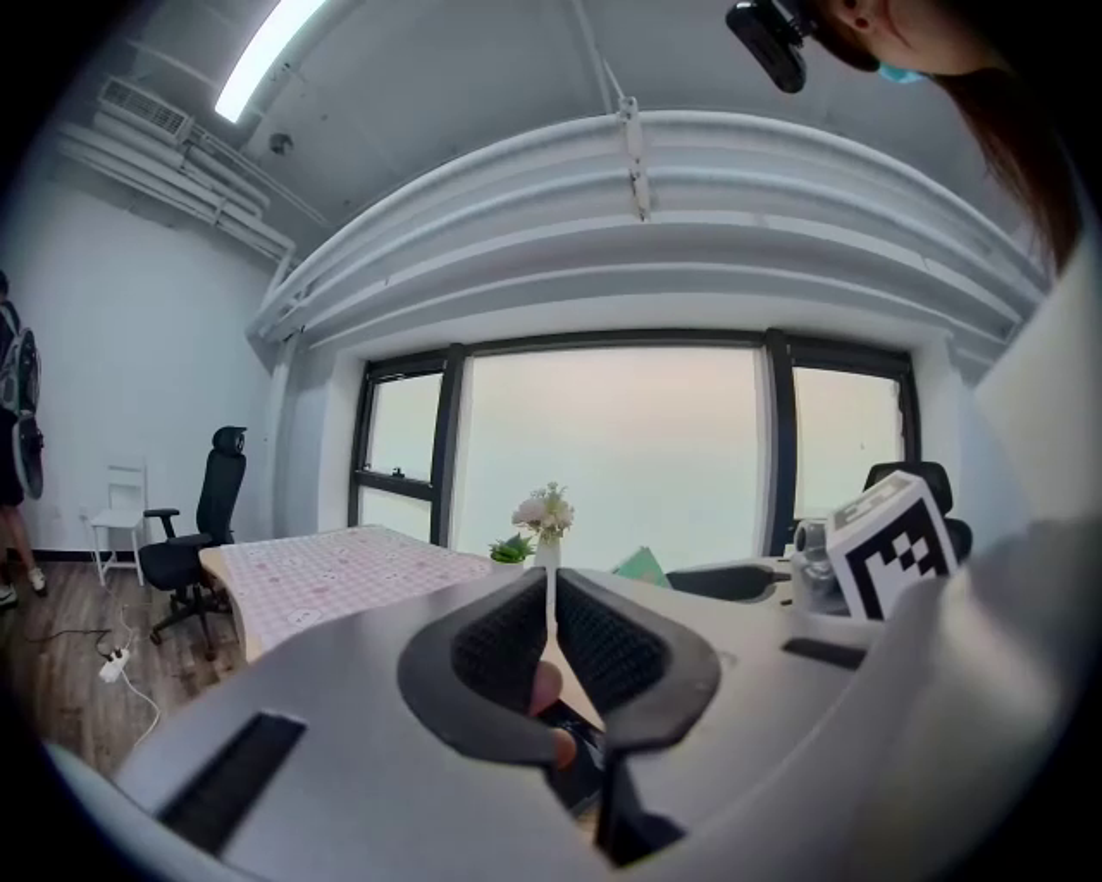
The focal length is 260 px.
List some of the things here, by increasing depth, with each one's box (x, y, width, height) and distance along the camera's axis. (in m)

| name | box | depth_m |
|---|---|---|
| green book | [613, 546, 59, 41] | 0.186 |
| flower vase | [534, 537, 27, 97] | 0.672 |
| green potted plant | [489, 534, 45, 31] | 0.724 |

